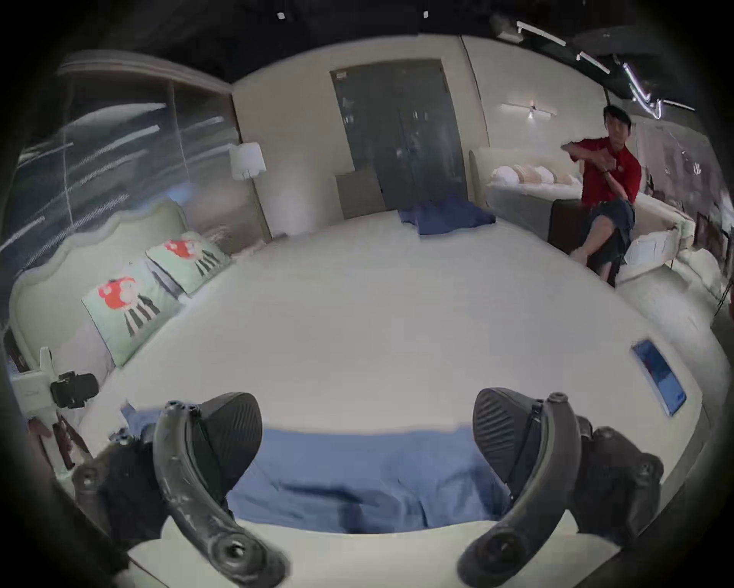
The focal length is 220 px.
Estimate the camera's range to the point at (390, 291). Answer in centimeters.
It's about 46.4 cm away.
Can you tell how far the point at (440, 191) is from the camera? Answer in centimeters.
It's about 261.1 cm away.
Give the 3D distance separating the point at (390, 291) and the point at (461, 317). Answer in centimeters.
It comes to 16.6 cm.
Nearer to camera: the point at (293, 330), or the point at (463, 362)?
Should be the point at (463, 362).
